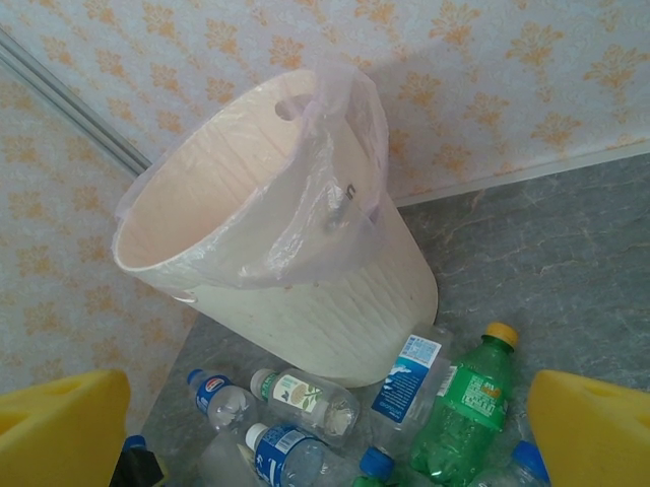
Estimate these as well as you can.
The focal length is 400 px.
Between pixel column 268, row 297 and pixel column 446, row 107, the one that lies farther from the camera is pixel column 446, row 107.
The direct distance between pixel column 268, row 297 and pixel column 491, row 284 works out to 28.3 cm.
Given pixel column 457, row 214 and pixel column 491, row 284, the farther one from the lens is pixel column 457, row 214.
